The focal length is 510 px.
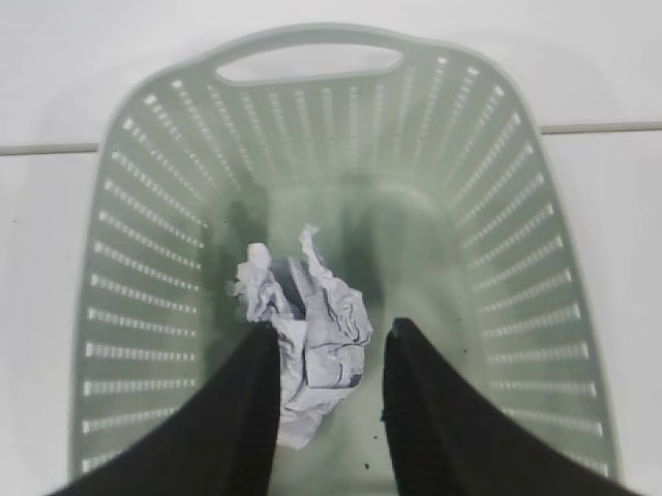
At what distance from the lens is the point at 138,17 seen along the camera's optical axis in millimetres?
298

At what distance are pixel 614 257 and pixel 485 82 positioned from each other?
0.124 m

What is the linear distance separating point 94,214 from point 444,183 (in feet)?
0.492

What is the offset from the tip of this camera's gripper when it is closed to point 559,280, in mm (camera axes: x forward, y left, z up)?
(46, -75, 8)

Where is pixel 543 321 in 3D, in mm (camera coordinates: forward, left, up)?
(179, -74, -33)

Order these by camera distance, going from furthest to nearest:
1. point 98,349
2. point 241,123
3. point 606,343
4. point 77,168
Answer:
point 77,168, point 606,343, point 241,123, point 98,349

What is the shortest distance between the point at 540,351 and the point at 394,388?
3.94 inches

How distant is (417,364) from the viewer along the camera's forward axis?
0.306 ft

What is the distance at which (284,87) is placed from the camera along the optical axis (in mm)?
196

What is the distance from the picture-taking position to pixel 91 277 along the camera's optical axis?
0.543ft

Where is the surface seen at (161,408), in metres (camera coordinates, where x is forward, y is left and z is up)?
(0.199, 0.066, -0.070)

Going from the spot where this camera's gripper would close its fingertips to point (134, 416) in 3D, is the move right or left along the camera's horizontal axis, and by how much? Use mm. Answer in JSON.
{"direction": "left", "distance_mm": 68}

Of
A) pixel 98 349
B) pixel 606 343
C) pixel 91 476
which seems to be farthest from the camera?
pixel 606 343

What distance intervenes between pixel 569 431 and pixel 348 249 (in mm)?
125

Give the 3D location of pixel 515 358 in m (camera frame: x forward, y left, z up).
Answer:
(0.199, -0.071, -0.051)

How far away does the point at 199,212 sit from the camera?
0.240m

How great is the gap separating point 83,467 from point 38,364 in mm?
117

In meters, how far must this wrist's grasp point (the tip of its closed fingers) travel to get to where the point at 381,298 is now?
0.127

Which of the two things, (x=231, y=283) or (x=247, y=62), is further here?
(x=247, y=62)

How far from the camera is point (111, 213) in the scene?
17.8cm

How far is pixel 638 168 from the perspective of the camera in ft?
0.845

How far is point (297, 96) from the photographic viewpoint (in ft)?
0.661

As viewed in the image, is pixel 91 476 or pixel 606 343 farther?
pixel 606 343

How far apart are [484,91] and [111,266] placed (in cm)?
14.6

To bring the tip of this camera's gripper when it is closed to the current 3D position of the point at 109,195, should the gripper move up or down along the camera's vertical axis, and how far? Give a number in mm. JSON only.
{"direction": "up", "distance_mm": 37}

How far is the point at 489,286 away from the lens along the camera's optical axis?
0.716 feet

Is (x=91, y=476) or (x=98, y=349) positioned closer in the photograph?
(x=91, y=476)
